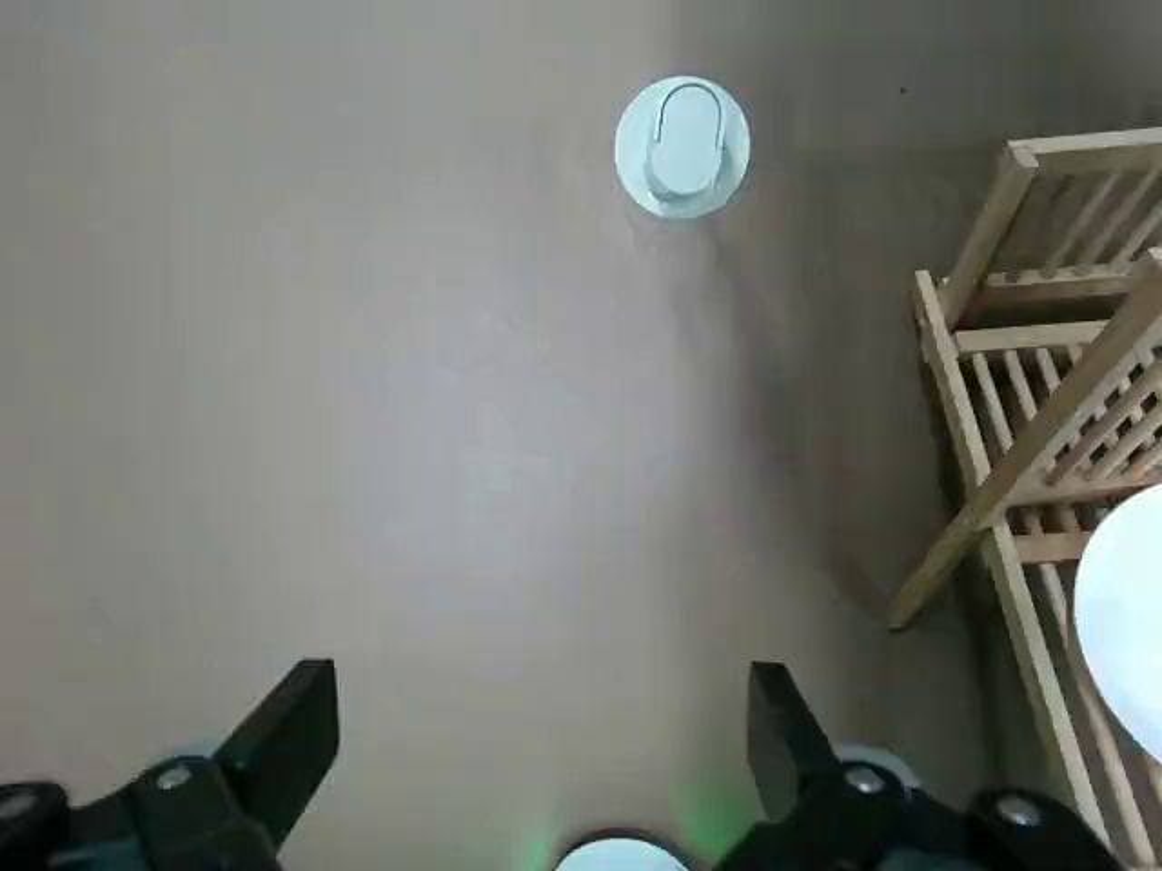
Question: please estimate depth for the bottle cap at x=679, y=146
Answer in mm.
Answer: 293 mm

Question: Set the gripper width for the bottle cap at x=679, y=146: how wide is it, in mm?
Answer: 61 mm

